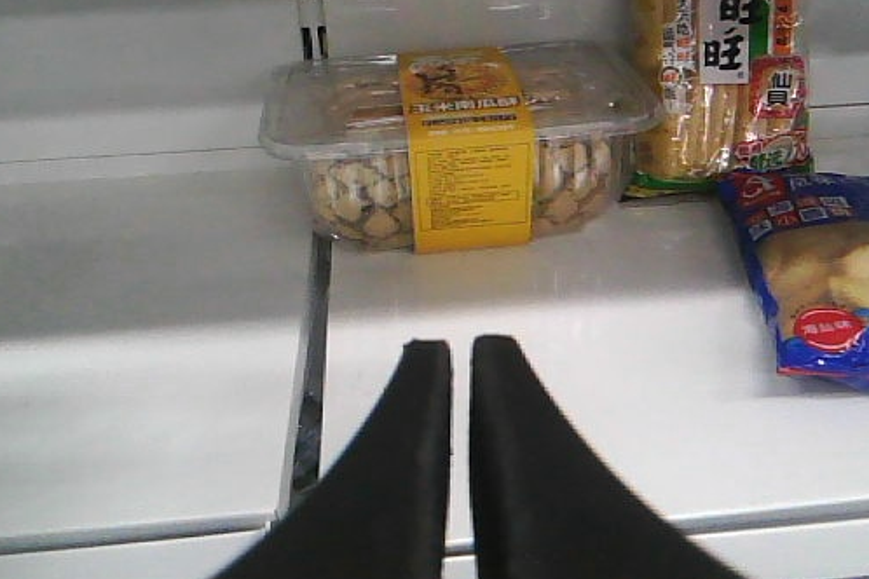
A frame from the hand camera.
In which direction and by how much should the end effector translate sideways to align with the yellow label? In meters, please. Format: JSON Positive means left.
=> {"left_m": -0.015}
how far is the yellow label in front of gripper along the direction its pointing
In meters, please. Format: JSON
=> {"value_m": 0.363}
